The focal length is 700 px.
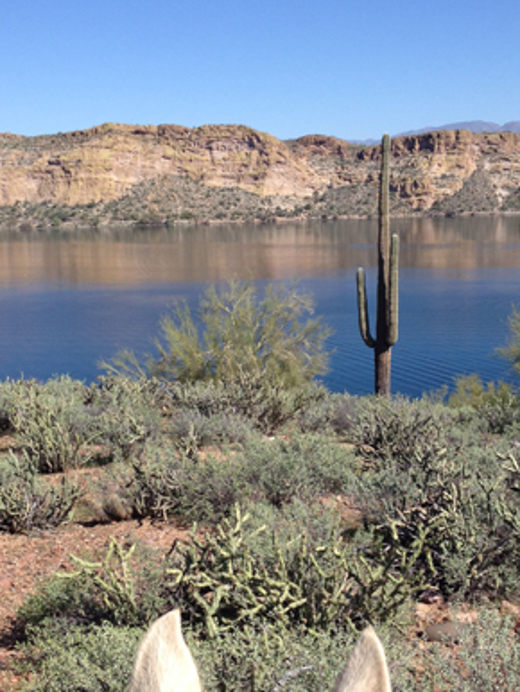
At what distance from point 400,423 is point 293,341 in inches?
368

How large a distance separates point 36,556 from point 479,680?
3370mm

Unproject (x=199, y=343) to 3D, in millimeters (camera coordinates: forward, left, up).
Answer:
(16290, 1380, 56)

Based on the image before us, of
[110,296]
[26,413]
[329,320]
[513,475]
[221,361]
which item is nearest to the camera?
[513,475]

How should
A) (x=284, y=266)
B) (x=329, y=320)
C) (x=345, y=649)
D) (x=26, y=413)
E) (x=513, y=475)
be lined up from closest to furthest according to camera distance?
(x=345, y=649) < (x=513, y=475) < (x=26, y=413) < (x=329, y=320) < (x=284, y=266)

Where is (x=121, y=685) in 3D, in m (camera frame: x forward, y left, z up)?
(3.13, 0.62, -1.51)

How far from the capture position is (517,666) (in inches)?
122

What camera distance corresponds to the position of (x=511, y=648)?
337cm

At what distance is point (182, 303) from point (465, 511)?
3212 cm

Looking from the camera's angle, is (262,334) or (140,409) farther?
(262,334)

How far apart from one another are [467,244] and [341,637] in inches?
2648

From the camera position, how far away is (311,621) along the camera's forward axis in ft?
11.7

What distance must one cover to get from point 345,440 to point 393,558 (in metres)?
4.62

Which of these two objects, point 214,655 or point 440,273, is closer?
point 214,655

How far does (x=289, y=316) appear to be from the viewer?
55.0ft

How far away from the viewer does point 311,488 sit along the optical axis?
230 inches

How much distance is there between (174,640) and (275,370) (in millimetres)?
13333

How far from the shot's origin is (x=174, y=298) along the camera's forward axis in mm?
39141

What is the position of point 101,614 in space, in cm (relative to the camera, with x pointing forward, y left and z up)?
(398, 89, -152)

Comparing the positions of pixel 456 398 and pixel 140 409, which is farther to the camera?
pixel 456 398

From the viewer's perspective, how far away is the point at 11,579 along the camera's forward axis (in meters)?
4.80

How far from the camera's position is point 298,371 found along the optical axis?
52.1 ft

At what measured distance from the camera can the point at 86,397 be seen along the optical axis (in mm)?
11050
